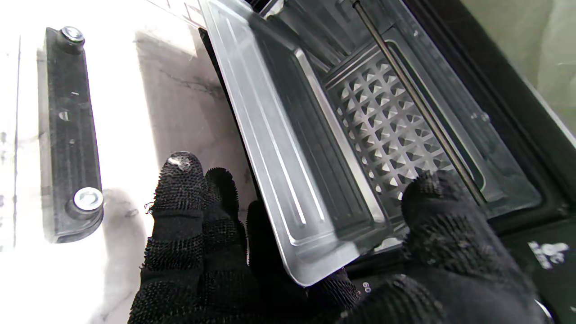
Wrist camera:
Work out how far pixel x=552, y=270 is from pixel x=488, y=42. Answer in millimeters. I get 106 mm.
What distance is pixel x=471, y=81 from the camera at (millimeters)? Looks like 125 mm.
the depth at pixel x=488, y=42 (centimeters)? That's 11.8 cm.
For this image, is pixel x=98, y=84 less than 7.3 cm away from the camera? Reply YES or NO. NO
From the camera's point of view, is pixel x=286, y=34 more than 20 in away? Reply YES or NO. NO
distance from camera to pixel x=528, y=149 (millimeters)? Estimated at 109 mm.
